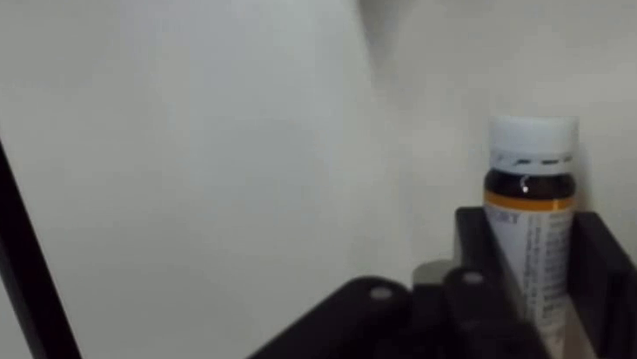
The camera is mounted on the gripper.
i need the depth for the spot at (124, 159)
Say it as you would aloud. twenty-four centimetres
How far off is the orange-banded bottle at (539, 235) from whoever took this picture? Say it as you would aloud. sixteen centimetres
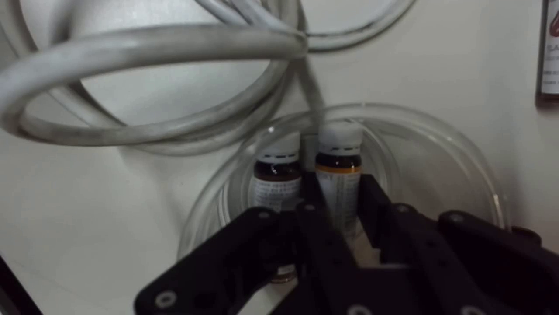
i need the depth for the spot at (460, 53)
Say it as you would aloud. seventeen centimetres
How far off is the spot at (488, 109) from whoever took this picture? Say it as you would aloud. eighteen centimetres
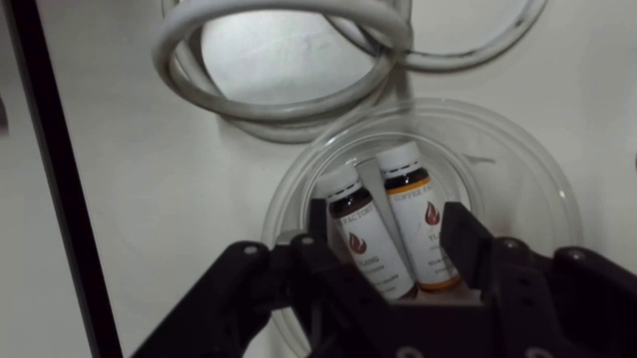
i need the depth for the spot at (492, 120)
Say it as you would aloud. twenty centimetres
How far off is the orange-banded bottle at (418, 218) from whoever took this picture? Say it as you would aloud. eighteen centimetres
